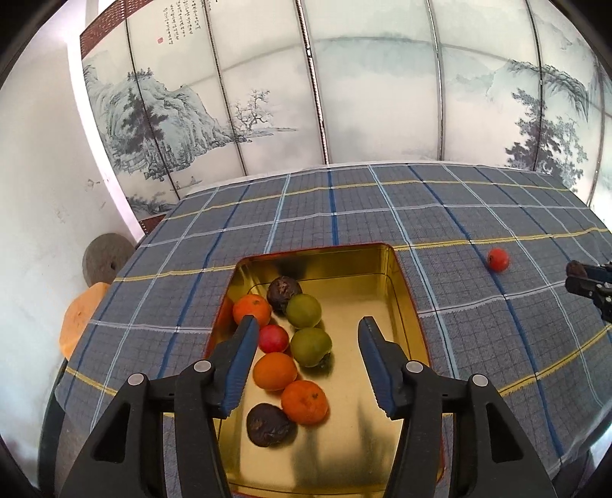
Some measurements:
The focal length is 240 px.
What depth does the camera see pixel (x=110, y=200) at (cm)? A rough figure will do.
Its depth is about 121 cm.
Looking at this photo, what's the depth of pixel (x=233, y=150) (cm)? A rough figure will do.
Maybe 108 cm.
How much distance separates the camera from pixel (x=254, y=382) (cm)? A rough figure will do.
Around 18 cm.
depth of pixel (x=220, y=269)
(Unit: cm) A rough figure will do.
Looks like 33 cm.
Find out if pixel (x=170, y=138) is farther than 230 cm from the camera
No.
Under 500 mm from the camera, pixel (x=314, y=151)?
No.
